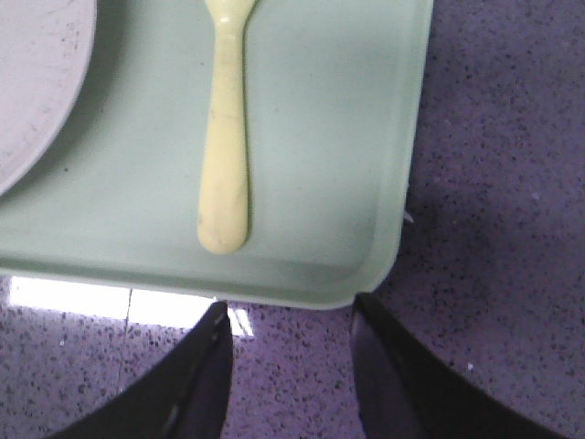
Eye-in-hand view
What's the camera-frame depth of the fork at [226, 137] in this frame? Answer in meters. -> About 0.203 m.
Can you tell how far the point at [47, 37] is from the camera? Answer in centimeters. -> 19.5 cm.
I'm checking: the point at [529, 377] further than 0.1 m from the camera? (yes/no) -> yes
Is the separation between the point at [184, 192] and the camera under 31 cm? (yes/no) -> yes
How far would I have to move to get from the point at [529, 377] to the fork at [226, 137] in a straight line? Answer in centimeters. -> Around 18.2 cm.
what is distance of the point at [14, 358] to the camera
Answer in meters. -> The camera is 0.204 m from the point at [14, 358].
